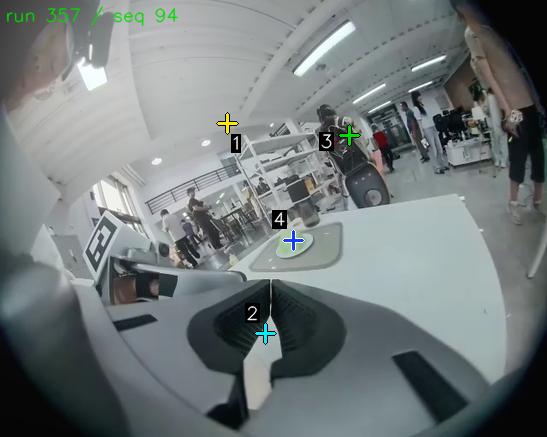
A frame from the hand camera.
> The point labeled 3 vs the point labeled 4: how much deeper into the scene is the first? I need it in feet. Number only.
1.5
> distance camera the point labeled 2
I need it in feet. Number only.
0.7
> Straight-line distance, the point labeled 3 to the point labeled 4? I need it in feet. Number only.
3.5
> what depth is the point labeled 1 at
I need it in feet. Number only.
7.6
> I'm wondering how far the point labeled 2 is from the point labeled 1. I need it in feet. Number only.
10.4
